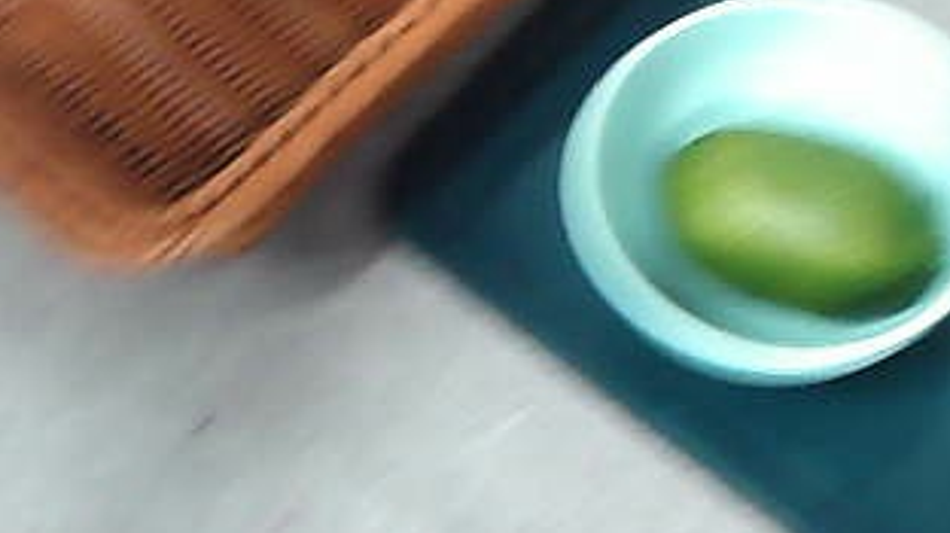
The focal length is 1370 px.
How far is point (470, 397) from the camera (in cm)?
42.7
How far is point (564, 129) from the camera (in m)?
0.463
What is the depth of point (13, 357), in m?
0.447
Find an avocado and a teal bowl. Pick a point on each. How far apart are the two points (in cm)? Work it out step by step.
Avocado: at (796, 217), depth ≈ 38.6 cm
Teal bowl: at (802, 62), depth ≈ 42.2 cm
Offset across the image ≈ 5.0 cm
Depth offset = 42.2 − 38.6 = 3.6 cm
Total distance = √(offset across the image² + depth offset²) = √(5.0² + 3.6²) = 6.2 cm
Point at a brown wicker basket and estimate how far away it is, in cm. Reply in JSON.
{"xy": [150, 80], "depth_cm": 48.1}
